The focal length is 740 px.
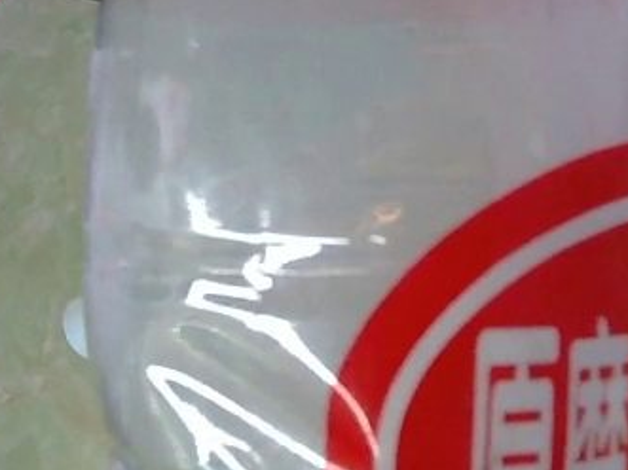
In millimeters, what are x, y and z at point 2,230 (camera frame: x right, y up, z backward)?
(-184, 3, -455)

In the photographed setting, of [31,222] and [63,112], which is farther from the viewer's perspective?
[63,112]

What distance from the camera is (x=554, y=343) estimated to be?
0.152ft

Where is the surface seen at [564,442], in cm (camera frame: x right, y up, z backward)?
(1.6, -1.3, -4.7)

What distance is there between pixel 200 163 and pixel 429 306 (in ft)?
0.061

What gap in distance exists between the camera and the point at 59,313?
1.309 feet

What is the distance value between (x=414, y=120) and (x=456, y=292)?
0.44 inches

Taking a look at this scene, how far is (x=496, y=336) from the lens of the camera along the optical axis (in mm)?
46

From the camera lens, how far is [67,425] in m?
0.363

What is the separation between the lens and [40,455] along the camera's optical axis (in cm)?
36.4

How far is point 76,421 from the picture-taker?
0.361 meters

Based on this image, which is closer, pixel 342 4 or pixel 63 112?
pixel 342 4

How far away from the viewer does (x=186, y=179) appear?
0.052 meters

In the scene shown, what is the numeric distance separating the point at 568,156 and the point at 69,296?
38.4cm

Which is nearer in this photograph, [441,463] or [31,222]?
[441,463]

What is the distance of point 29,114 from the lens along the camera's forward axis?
0.495m

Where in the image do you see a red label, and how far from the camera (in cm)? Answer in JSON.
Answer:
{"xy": [522, 425], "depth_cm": 4.6}
